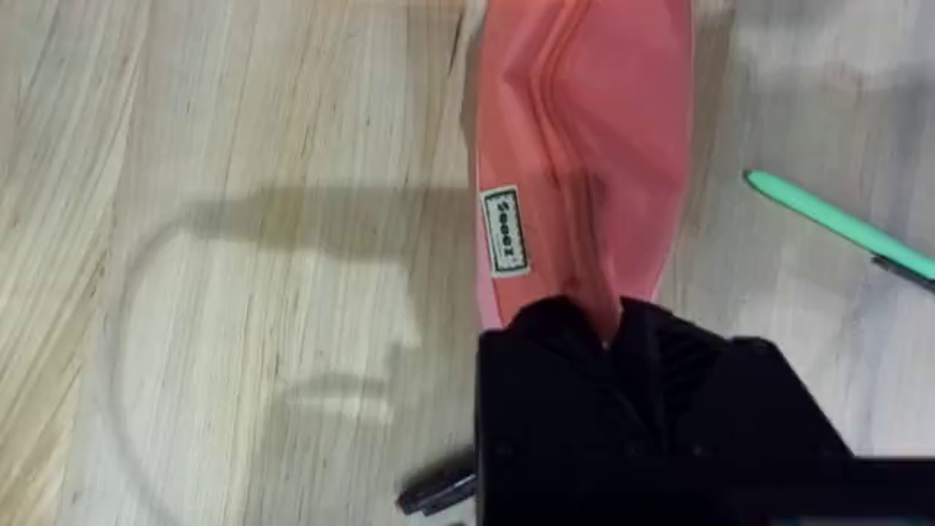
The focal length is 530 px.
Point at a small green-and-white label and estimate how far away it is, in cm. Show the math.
Location: (503, 231)
Endpoints: (498, 187), (511, 275)
Apparent size = sqrt((511 - 498)^2 + (275 - 187)^2) = 89 px
Actual size ≈ 3.4 cm
Depth = focal length * actual size / apparent size = 530 * 3.4 / 89 = 20.2 cm
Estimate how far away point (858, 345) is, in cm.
27.7
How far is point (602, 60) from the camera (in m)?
0.209
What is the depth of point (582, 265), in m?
0.183
